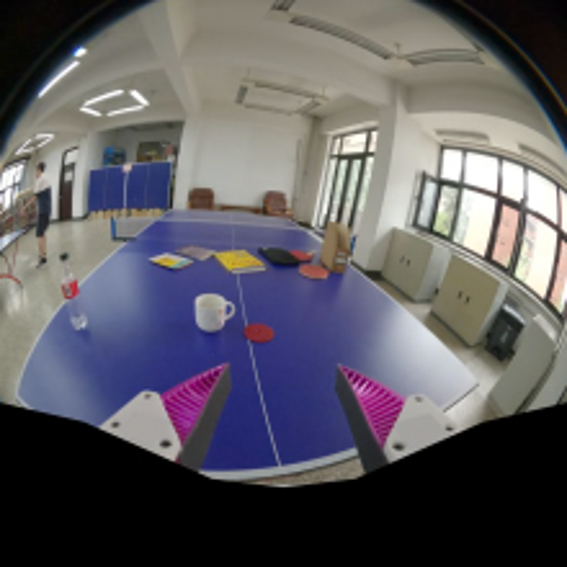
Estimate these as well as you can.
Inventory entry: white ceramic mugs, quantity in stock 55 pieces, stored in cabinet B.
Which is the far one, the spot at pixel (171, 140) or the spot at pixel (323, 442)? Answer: I think the spot at pixel (171, 140).
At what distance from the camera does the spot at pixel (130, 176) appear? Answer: 4.79 m.
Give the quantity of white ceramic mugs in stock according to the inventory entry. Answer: 55 pieces
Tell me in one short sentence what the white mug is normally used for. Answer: It is normally used for drinking beverages such as coffee or tea.
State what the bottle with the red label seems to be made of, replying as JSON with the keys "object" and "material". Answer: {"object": "bottle", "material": "clear plastic"}
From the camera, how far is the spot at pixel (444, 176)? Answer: The spot at pixel (444, 176) sits about 3.16 m away.
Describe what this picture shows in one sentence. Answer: A fisheye view of a bright room shows two gripper fingers with pink ribbed inner parts in front of a blue ping-pong table holding a white mug, a bottle, a red disc and several other items.
